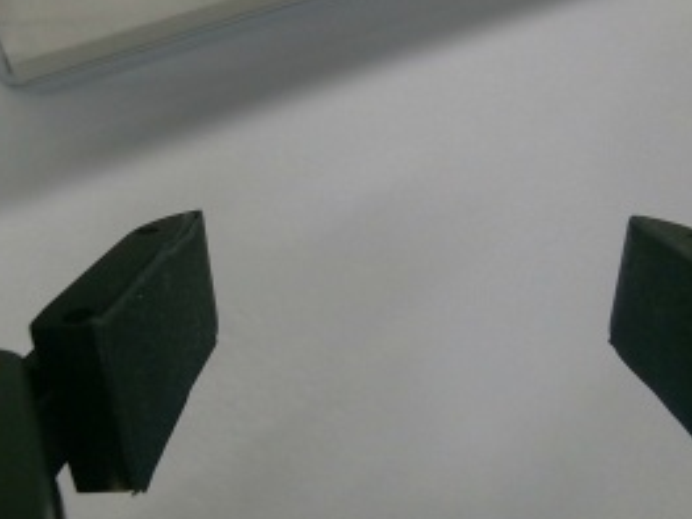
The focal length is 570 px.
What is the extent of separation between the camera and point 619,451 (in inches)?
7.55

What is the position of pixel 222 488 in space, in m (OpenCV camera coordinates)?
(-0.037, 0.068, 0.171)

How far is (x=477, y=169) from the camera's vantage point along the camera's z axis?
0.231 meters

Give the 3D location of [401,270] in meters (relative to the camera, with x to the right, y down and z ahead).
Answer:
(0.020, 0.004, 0.208)

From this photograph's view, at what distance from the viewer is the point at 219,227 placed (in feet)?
0.672

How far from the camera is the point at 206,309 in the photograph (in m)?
0.105

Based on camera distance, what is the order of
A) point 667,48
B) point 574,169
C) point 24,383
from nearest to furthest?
point 24,383
point 574,169
point 667,48

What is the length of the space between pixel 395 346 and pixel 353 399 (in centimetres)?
2.3

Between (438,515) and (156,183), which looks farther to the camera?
(156,183)

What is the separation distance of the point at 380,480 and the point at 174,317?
0.112 m

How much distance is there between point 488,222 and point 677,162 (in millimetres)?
101

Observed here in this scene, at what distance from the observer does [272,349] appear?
0.623ft

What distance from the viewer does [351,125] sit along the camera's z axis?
0.231 metres

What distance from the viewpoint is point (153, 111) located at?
22.0cm

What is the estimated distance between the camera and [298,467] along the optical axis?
176mm

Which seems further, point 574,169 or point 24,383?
point 574,169

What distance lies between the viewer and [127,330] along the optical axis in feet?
0.252

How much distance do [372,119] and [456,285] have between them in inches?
3.02

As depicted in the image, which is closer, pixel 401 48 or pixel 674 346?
pixel 674 346

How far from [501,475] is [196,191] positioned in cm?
14.4

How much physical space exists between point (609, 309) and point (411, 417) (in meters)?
0.090

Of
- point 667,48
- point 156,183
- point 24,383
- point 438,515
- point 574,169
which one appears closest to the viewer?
point 24,383

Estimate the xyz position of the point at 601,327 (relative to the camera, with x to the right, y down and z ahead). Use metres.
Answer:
(0.096, 0.026, 0.210)
